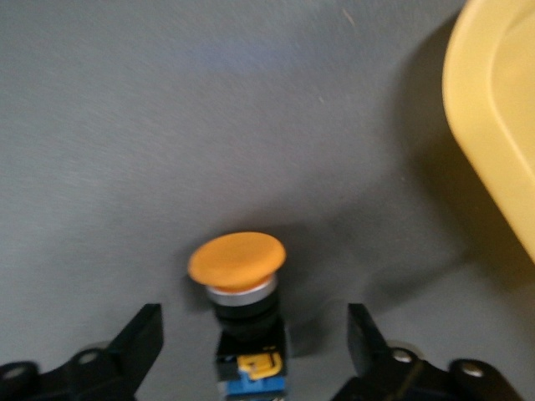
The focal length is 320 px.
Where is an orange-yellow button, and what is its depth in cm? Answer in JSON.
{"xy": [235, 262], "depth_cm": 12.3}
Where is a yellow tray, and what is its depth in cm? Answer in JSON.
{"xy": [489, 66], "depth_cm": 9.8}
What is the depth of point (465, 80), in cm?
9.9
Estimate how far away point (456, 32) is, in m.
0.096
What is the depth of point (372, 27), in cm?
12.2
